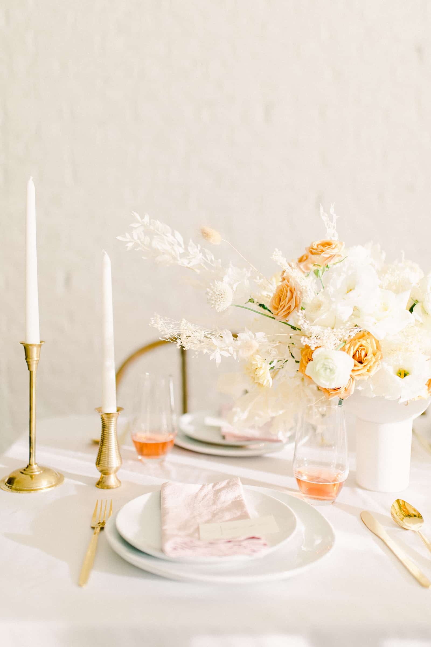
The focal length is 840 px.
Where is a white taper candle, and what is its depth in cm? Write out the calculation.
Pixel: (31, 269)
Endpoints: (30, 177), (31, 343)
Span in pixels = sqrt((31 - 30)**2 + (343 - 177)**2) = 166 px
Actual span ~ 24.6 cm
Depth = focal length * actual span / span in pixels = 840 * 24.6 / 166 = 124.5 cm
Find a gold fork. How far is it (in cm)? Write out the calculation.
Pixel: (94, 539)
Endpoints: (81, 585), (105, 501)
Span in pixels = sqrt((105 - 81)**2 + (585 - 501)**2) = 87 px
Actual span ~ 10.5 cm
Depth = focal length * actual span / span in pixels = 840 * 10.5 / 87 = 101.4 cm
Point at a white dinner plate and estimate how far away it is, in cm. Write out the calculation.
Pixel: (244, 572)
Endpoints: (120, 556), (333, 541)
Span in pixels = sqrt((333 - 120)**2 + (556 - 541)**2) = 214 px
Actual span ~ 24.9 cm
Depth = focal length * actual span / span in pixels = 840 * 24.9 / 214 = 97.7 cm
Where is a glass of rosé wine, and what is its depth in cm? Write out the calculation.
Pixel: (320, 452)
Endpoints: (319, 504), (323, 403)
Span in pixels = sqrt((323 - 319)**2 + (504 - 403)**2) = 101 px
Actual span ~ 14.2 cm
Depth = focal length * actual span / span in pixels = 840 * 14.2 / 101 = 118.1 cm
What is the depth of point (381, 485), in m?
1.249
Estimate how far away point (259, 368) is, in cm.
118.2
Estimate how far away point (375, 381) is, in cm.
117.4
